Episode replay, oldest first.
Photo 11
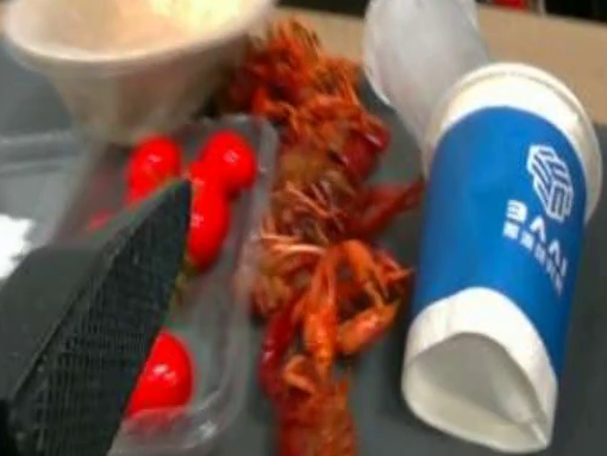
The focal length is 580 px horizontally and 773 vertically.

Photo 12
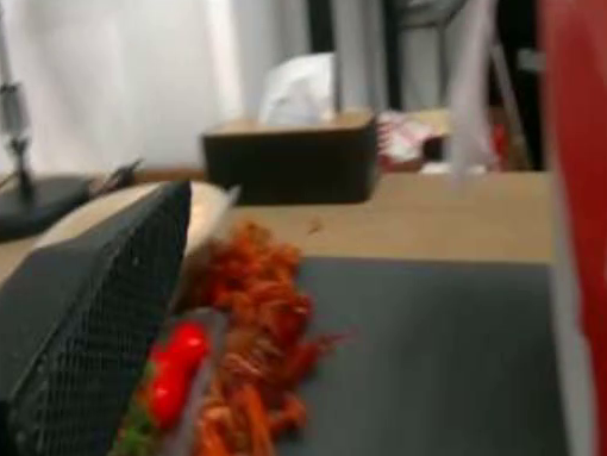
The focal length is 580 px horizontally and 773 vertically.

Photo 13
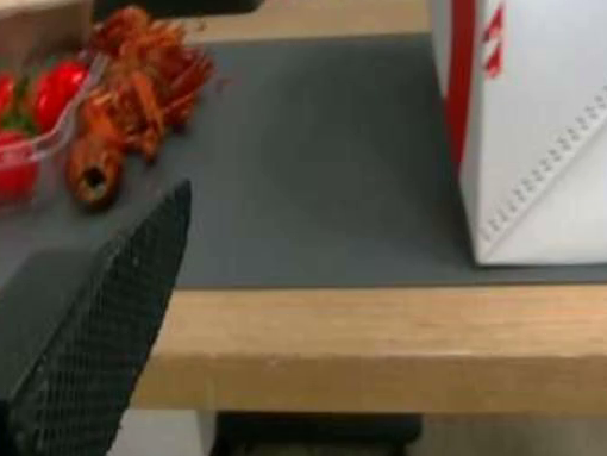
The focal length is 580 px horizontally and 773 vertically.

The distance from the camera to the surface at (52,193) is 36.2 cm.
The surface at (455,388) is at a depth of 21.6 cm.
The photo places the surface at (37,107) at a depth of 43.2 cm.
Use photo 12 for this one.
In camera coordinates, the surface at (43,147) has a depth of 106.3 cm.
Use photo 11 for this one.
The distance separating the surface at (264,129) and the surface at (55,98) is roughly 20.4 cm.
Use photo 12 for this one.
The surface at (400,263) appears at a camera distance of 60.1 cm.
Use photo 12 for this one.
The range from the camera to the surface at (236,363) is 44.6 cm.
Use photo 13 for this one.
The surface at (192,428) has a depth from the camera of 112.8 cm.
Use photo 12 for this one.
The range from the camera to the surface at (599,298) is 20.7 cm.
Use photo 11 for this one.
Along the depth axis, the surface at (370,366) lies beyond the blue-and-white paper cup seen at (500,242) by 4.6 cm.
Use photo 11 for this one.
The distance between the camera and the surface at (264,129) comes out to 36.1 cm.
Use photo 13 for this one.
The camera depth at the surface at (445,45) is 29.2 cm.
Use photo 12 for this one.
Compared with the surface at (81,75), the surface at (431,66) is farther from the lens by 88.3 cm.
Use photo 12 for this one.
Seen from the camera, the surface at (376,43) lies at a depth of 140.4 cm.
